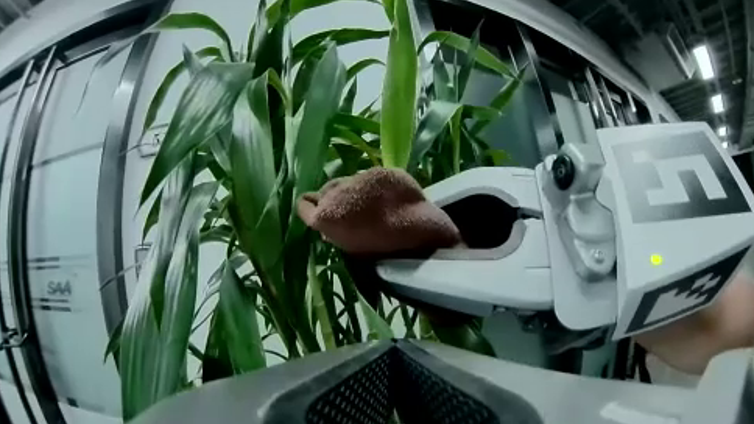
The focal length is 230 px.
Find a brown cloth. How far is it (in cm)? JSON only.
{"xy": [371, 212], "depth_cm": 10.8}
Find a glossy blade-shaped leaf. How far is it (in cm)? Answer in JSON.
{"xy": [399, 95], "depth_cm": 16.9}
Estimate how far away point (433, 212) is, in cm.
12.1
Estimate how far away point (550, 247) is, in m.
0.101
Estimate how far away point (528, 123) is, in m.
1.084
